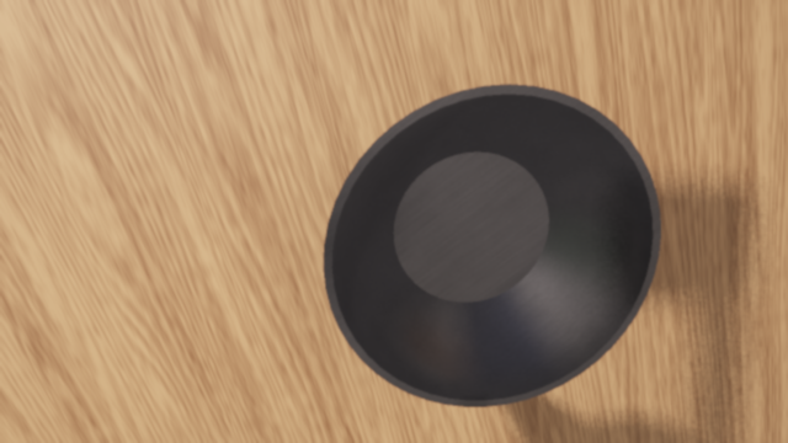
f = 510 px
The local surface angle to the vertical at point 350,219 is 31°.
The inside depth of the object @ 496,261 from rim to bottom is 0.032 metres.
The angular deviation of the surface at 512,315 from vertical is 41°.
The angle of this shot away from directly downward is 19°.
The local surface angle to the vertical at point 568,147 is 37°.
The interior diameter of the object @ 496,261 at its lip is 0.106 metres.
